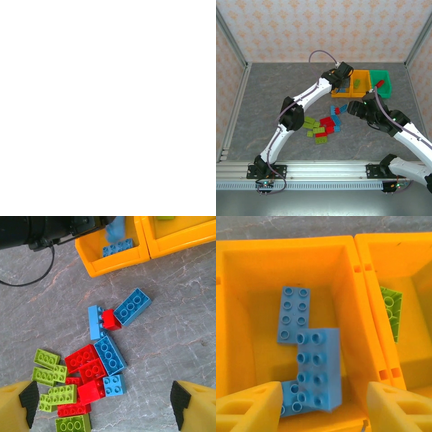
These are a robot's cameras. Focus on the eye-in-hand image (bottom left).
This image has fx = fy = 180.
[INFO] end effector lateral offset to the loose legos at 92,369: left 2.0 cm
[INFO] fingers to the loose legos at 92,369 forward along the approach axis: 17.8 cm
